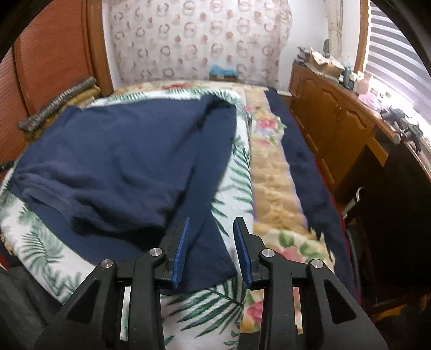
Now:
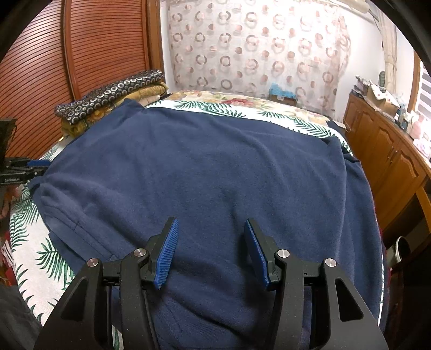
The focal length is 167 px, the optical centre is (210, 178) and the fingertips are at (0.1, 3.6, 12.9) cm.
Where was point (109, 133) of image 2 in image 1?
[58, 132]
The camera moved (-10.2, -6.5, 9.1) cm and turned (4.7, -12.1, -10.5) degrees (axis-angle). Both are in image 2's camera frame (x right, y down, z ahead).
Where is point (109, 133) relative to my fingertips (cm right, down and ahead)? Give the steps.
In image 1: (58, 132)
Lens distortion: too large to triangulate
Estimated depth: about 24.5 cm
Right of the camera: about -17.7 cm
Down from the camera: about -8.0 cm
From the fingertips = (right, down, depth) - fingertips = (-17.7, -8.0, 24.5) - (0.1, 3.6, 12.9) = (-17.8, -11.6, 11.6) cm
Would the fingertips close on that exact spot? no
